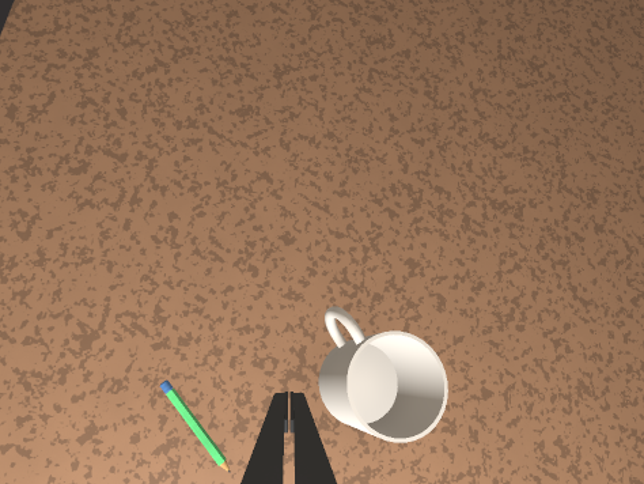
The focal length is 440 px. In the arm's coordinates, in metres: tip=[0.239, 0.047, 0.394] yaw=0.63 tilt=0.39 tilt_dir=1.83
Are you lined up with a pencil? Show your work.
Pencil: at (194, 424)
Spot straight below the gripper: (243, 380)
Offset right in the image ≈ -0.043 m
Offset up in the image ≈ -0.038 m
Image right, in the arm's axes = (cos(yaw), sin(yaw)) = (cos(0.63), sin(0.63)) = (0.808, 0.589)
Image up, in the arm's axes = (-sin(yaw), cos(yaw)) = (-0.589, 0.808)
Move = offset right × image right + offset up × image up = -0.043 × (0.808, 0.589) + (-0.038) × (-0.589, 0.808) = (-0.012, -0.056) m
New position = tip + move = (0.239, 0.047) + (-0.012, -0.056) = (0.227, -0.009) m
Distance to move = √((-0.012)² + (-0.056)²) = 0.057 m
Lined up (within 0.02 m)? 0.057 ≥ 0.02, so no
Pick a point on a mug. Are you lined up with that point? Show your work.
Mug: at (382, 381)
Spot straight below the gripper: (243, 380)
Offset right in the image ≈ 0.137 m
Offset up in the image ≈ -0.002 m
Image right, in the arm's axes = (cos(yaw), sin(yaw)) = (cos(0.63), sin(0.63)) = (0.808, 0.589)
Image up, in the arm's axes = (-sin(yaw), cos(yaw)) = (-0.589, 0.808)
Move = offset right × image right + offset up × image up = 0.137 × (0.808, 0.589) + (-0.002) × (-0.589, 0.808) = (0.112, 0.079) m
New position = tip + move = (0.239, 0.047) + (0.112, 0.079) = (0.351, 0.126) m
Distance to move = √(0.112² + 0.079²) = 0.137 m
Lined up (within 0.02 m)? 0.137 ≥ 0.02, so no
